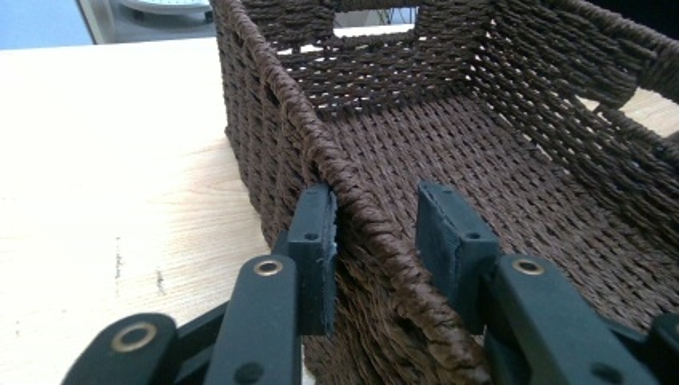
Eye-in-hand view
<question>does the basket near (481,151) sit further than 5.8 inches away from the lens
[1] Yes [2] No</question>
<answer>1</answer>
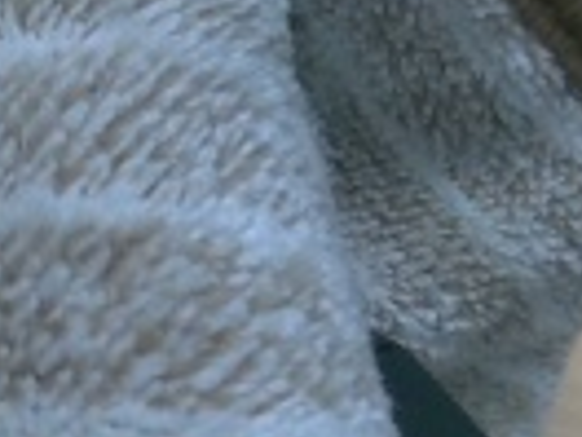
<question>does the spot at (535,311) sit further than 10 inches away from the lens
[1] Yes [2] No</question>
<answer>2</answer>
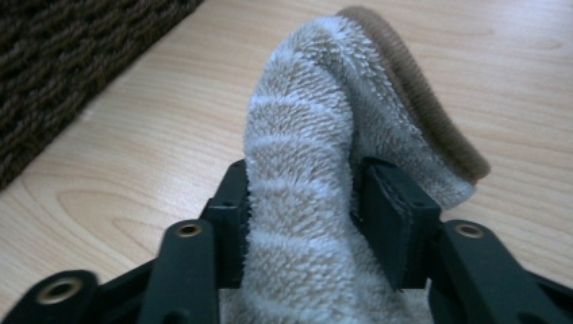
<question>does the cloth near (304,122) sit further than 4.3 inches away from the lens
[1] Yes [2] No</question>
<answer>2</answer>
